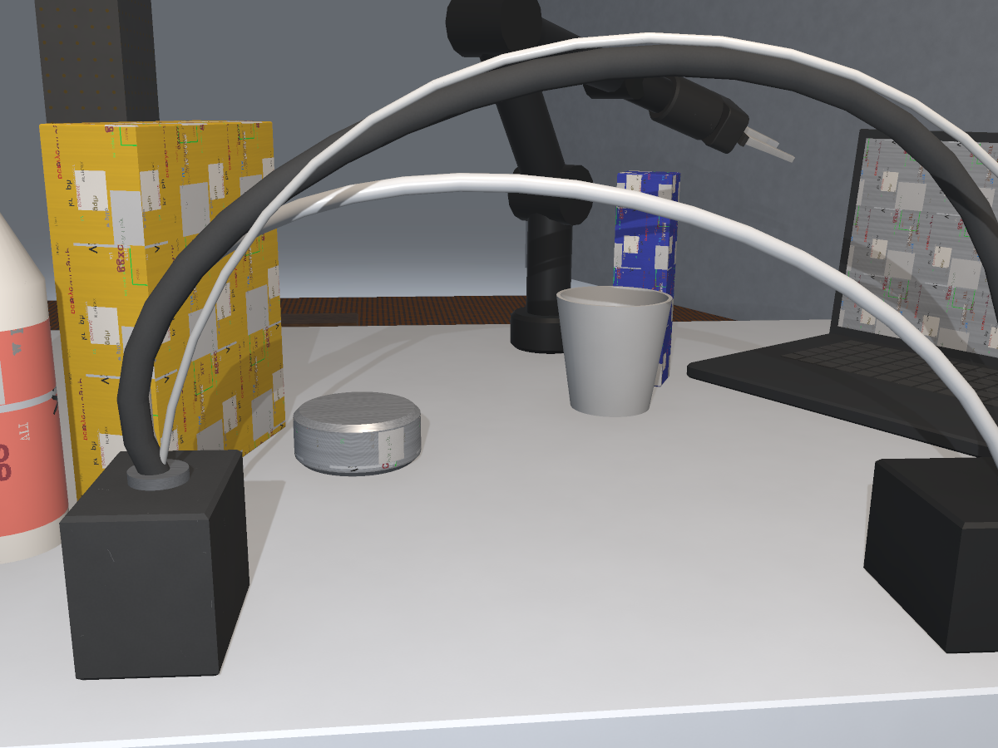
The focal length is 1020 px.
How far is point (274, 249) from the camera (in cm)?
71.3
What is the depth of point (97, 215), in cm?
55.5
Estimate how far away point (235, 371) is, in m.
0.67
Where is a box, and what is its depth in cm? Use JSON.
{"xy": [124, 252], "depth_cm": 55.7}
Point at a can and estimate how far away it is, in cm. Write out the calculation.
Position in the image: (357, 433)
Endpoints: (293, 433), (420, 433)
Span in pixels = 420 - 293 = 127 px
Real span ≈ 8.2 cm
Distance = focal length * real span / span in pixels = 1020 * 8.2 / 127 = 65.9 cm
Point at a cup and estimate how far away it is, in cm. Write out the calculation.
Position in the image: (612, 346)
Endpoints: (564, 351), (660, 351)
Span in pixels = 660 - 564 = 96 px
Real span ≈ 7.4 cm
Distance = focal length * real span / span in pixels = 1020 * 7.4 / 96 = 78.6 cm
